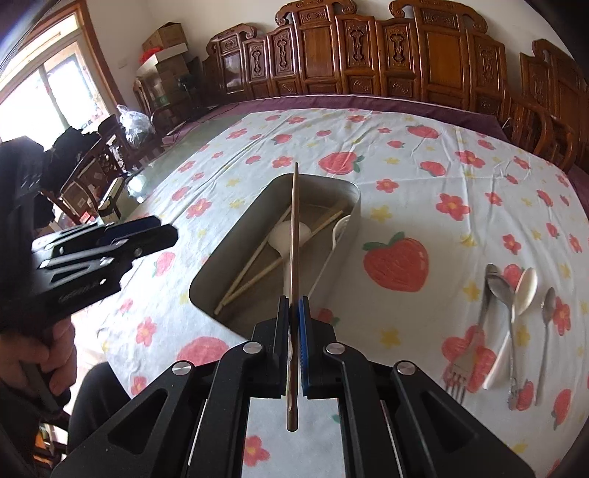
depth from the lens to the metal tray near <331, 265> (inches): 8.2
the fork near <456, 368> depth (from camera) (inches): 5.9
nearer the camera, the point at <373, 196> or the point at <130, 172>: point at <373, 196>
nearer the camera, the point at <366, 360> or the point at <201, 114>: point at <366, 360>
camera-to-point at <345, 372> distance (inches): 2.6
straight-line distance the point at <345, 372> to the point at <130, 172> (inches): 59.6
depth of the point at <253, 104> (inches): 48.3
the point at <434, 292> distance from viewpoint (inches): 8.1
